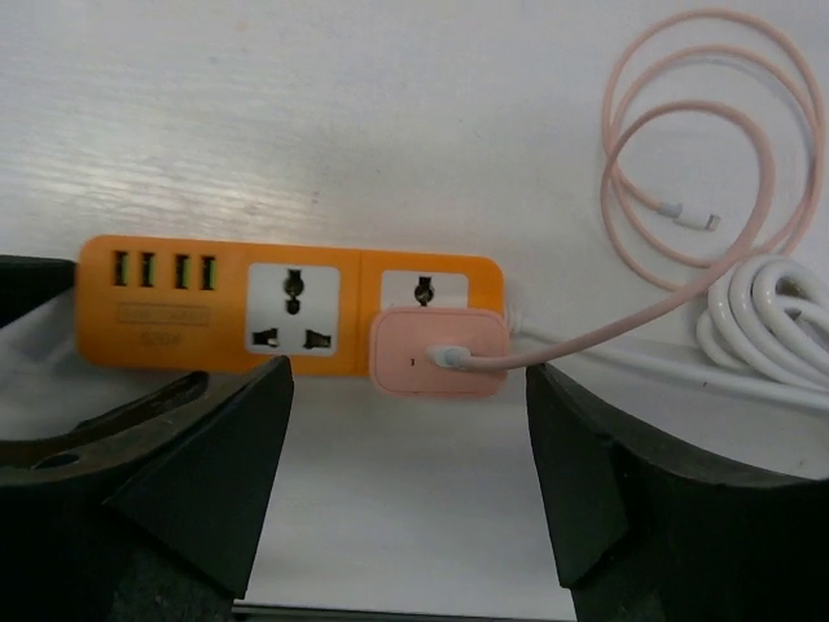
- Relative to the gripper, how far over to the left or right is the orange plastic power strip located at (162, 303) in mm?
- Left 91 mm.
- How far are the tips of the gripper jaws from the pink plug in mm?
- Approx. 11 mm.
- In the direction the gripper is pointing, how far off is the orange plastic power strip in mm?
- Approx. 38 mm.
